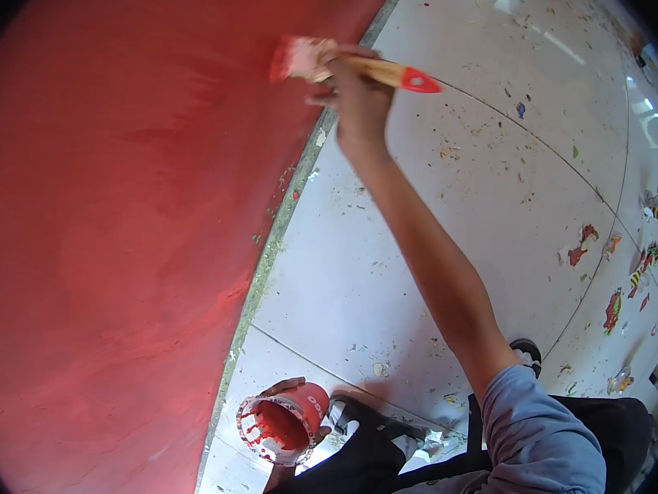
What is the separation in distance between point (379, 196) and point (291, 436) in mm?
308

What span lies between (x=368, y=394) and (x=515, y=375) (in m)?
0.391

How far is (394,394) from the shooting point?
1.505 ft

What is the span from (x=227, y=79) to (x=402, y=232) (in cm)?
23.4

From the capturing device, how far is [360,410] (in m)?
0.455

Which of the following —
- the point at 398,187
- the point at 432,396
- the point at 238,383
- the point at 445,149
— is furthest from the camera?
the point at 238,383

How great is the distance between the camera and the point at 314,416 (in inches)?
9.24

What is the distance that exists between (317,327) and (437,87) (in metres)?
0.443

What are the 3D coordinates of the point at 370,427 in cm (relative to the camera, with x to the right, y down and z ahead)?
(8.8, 36.5, 41.9)

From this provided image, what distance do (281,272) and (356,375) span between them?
0.861 feet

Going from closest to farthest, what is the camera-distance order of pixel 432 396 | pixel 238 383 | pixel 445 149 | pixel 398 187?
pixel 398 187 → pixel 445 149 → pixel 432 396 → pixel 238 383

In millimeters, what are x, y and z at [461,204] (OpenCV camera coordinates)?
(216, -71, 372)

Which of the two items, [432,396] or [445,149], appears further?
[432,396]

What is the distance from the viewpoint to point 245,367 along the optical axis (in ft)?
1.837

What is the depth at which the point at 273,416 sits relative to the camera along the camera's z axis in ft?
0.876

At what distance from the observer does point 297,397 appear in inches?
9.62

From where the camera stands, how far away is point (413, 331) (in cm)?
43.2

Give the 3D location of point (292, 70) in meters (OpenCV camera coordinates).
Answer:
(-0.037, -0.189, 0.222)

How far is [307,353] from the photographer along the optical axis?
19.62 inches

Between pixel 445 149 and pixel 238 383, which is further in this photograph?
pixel 238 383

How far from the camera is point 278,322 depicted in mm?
506

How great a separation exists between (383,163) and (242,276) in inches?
13.18
